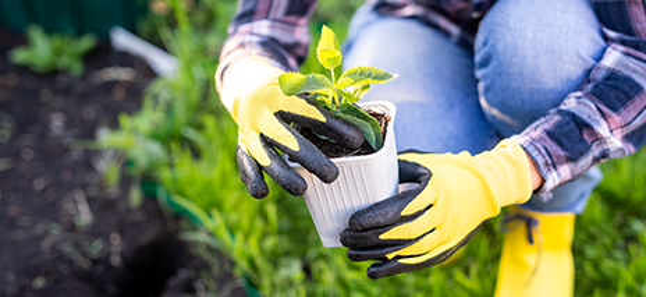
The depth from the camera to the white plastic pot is 58cm.
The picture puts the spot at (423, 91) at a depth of 75cm.
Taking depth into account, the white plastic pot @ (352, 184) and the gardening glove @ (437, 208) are 8cm apart.
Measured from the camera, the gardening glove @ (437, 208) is 59cm away.
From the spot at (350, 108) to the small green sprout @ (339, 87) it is 3cm.
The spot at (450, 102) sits 75cm from the camera.
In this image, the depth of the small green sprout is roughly 55cm.
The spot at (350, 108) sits 57cm from the camera.
